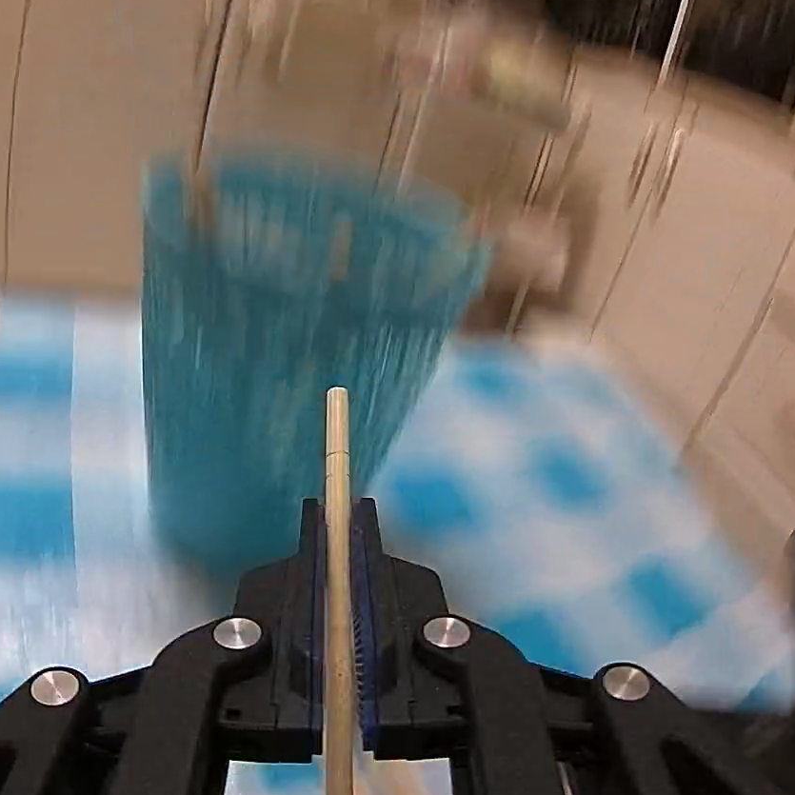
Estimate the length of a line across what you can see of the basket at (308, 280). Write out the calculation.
Actual size ≈ 11.6 cm
Edge pixels: (143, 361), (433, 366)
Apparent size = √((433 - 143)² + (366 - 361)²) = 290 px
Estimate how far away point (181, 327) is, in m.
0.206
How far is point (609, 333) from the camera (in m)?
1.063
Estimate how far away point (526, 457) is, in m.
0.395
